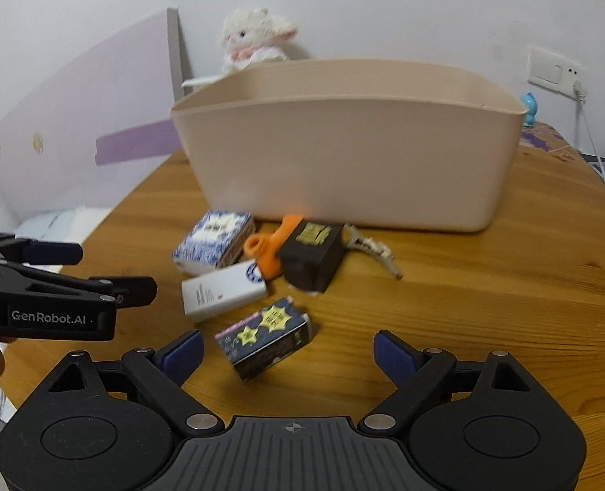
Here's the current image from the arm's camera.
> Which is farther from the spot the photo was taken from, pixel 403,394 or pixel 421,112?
pixel 421,112
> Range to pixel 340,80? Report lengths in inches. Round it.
13 inches
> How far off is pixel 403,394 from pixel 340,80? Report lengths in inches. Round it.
14 inches
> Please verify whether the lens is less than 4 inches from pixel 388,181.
no
